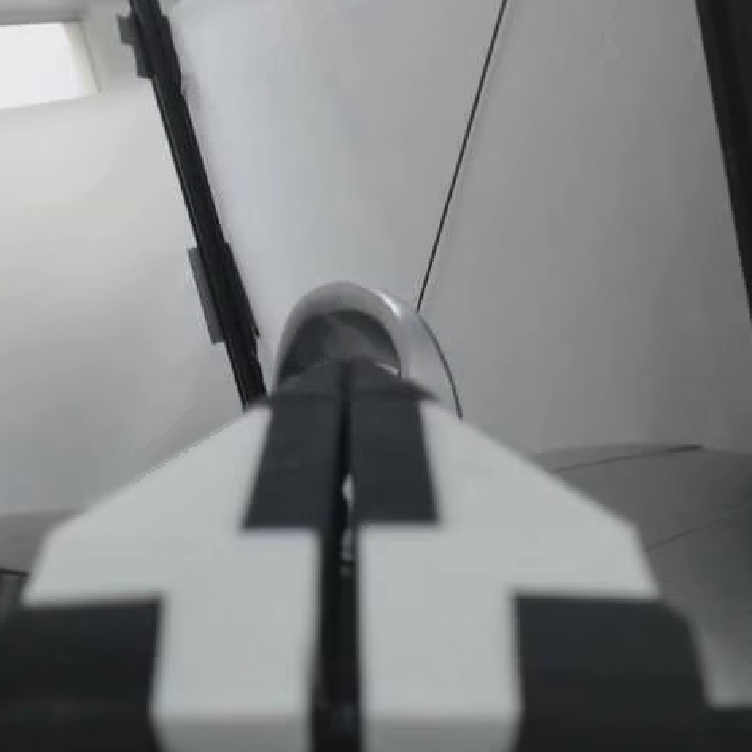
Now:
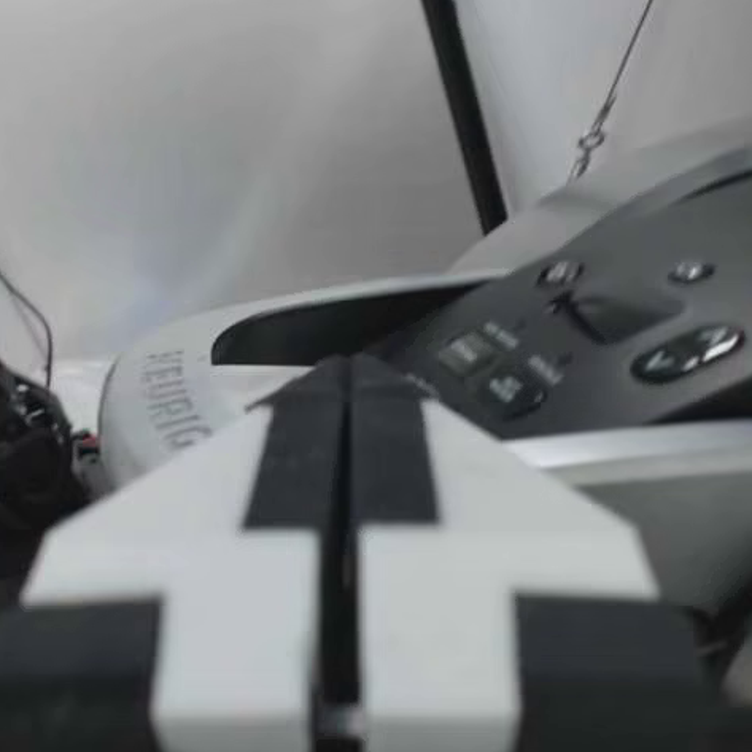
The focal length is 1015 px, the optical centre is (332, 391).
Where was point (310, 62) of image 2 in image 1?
[130, 418]
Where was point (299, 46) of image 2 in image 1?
[120, 404]
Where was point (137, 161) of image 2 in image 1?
out of view
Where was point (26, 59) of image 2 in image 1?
out of view
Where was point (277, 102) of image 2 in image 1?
[98, 451]
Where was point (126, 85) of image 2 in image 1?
out of view
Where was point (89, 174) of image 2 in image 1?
out of view
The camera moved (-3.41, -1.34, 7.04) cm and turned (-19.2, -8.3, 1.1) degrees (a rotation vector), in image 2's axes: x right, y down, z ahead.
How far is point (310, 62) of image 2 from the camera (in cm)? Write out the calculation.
Match in image 1: (130, 418)
Lens distortion: small
With the camera's turn undone = (130, 418) rotated by (19.2, 8.3, -1.1) degrees = (272, 72)
Shift in x = 272 - 310 = -38 px
Pixels from centre = 272 - 332 = -60 px
Depth = (focal length · move right - pixels from centre · move ahead) / shift = (1015 · (-3.41) - (-60) · 7.04) / (-38) = (-3461.15 - (-422.4)) / (-38) = -3038.75 / (-38) = 80.0 cm
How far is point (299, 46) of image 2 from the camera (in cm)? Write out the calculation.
Match in image 1: (120, 404)
Lens distortion: small
With the camera's turn undone = (120, 404) rotated by (19.2, 8.3, -1.1) degrees = (261, 58)
Shift in x = 261 - 299 = -38 px
Pixels from centre = 261 - 332 = -71 px
Depth = (focal length · move right - pixels from centre · move ahead) / shift = (1015 · (-3.41) - (-71) · 7.04) / (-38) = (-3461.15 - (-499.84)) / (-38) = -2961.31 / (-38) = 77.9 cm
